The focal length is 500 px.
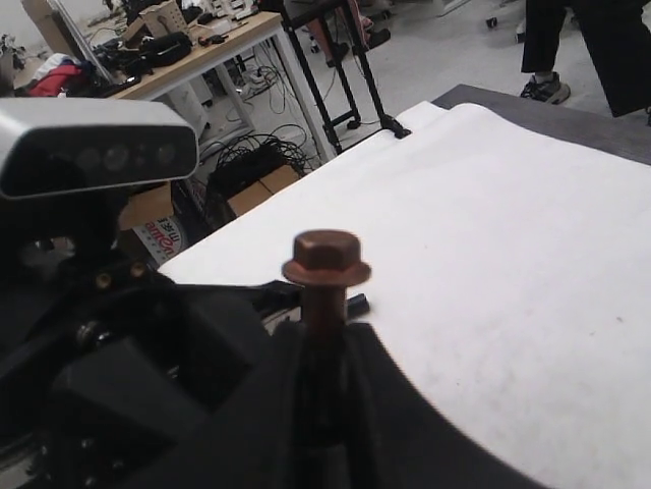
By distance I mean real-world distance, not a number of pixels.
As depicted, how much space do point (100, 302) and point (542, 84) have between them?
6.815ft

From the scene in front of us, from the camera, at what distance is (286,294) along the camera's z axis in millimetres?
216

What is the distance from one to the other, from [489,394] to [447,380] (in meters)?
0.034

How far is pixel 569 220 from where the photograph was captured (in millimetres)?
483

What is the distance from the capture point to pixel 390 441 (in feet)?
0.234

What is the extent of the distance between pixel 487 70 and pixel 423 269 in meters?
2.216

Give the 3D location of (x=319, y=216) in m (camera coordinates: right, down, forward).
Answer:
(-0.009, -0.008, 0.642)

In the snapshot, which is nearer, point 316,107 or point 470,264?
point 470,264

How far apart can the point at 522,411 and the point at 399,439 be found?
32.9cm

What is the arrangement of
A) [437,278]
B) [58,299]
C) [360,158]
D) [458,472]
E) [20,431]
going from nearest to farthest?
[458,472] < [20,431] < [58,299] < [437,278] < [360,158]

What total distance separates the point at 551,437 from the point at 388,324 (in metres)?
0.165

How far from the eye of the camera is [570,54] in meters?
2.277

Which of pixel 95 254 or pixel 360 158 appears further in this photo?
pixel 360 158

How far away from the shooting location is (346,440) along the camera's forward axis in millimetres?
110

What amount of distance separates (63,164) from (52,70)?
1.773 m

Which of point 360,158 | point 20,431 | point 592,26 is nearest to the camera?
point 20,431

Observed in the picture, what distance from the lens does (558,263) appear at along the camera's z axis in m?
0.448

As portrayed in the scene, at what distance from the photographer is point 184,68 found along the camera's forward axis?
1.613 m

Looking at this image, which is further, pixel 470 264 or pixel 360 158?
pixel 360 158

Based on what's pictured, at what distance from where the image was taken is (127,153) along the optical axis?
165mm

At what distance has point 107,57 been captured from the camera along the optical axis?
1942 millimetres

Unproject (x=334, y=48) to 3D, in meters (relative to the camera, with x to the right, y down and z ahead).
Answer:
(0.034, -0.804, 2.310)

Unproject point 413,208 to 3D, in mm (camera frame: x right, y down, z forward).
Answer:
(102, -17, 585)
